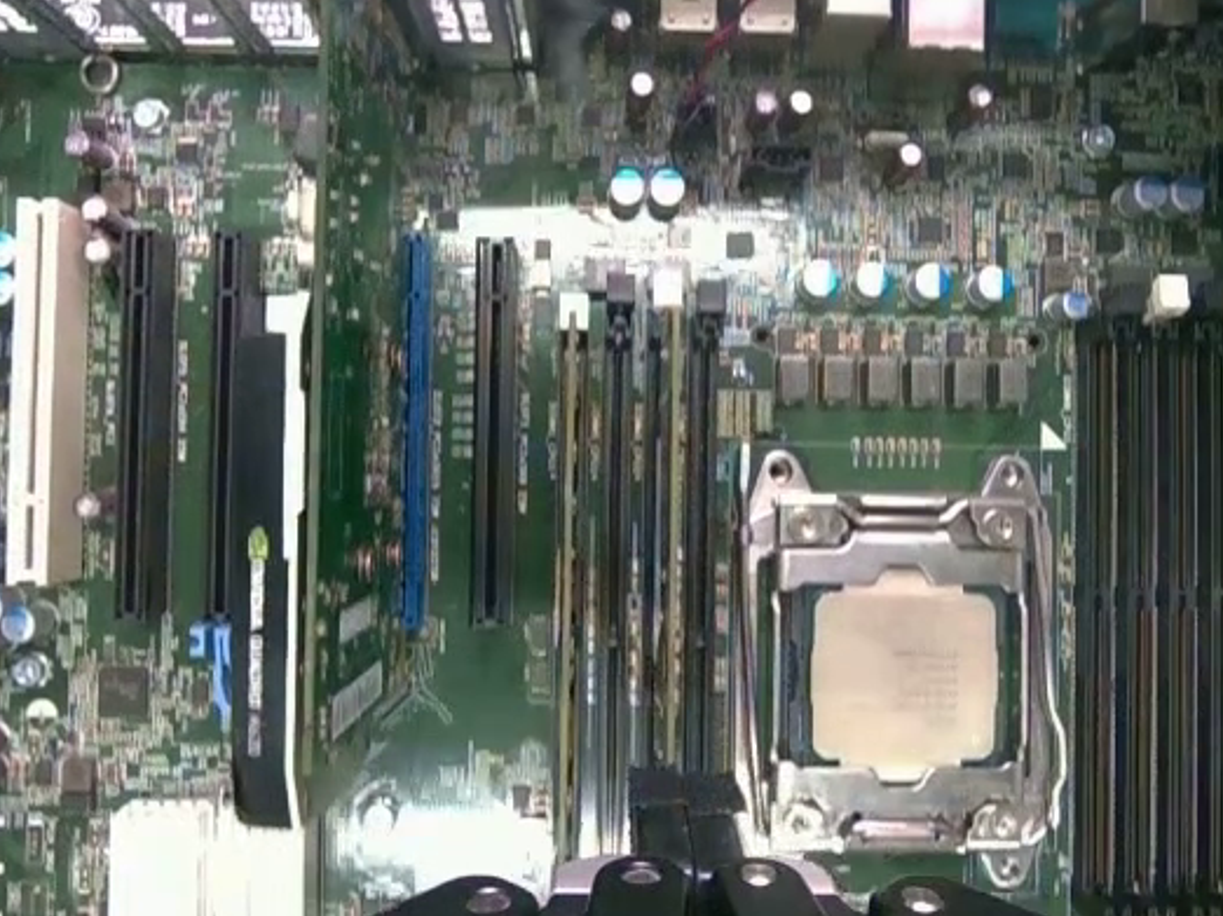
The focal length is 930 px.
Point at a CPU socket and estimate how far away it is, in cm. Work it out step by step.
Position in the image: (893, 652)
Edges: (897, 849), (904, 495)
Size in the image = sqrt((904 - 897)^2 + (849 - 495)^2) = 354 px
Physical size: about 8.3 cm
Distance = focal length * physical size / size in the image = 930 * 8.3 / 354 = 21.8 cm
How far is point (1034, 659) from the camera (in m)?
0.22
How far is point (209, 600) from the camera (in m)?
0.21
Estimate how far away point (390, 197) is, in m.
0.19
